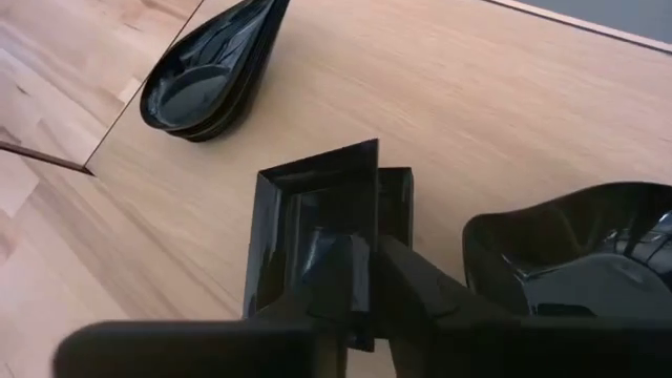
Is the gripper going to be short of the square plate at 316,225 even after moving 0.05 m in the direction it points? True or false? false
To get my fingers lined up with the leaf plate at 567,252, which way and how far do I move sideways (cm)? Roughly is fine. right by 6 cm
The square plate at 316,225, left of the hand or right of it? left
